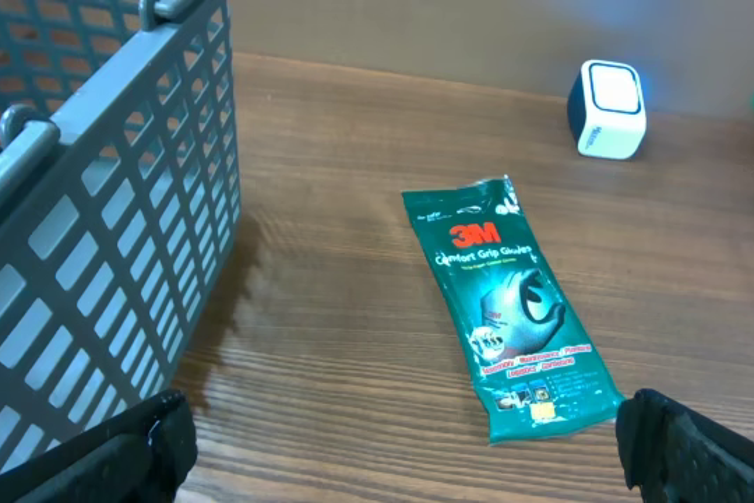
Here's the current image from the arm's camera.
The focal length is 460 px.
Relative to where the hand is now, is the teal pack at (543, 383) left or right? Right, I think.
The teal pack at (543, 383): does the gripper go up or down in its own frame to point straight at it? It's down.
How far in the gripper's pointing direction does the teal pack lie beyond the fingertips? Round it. Around 9 inches to go.
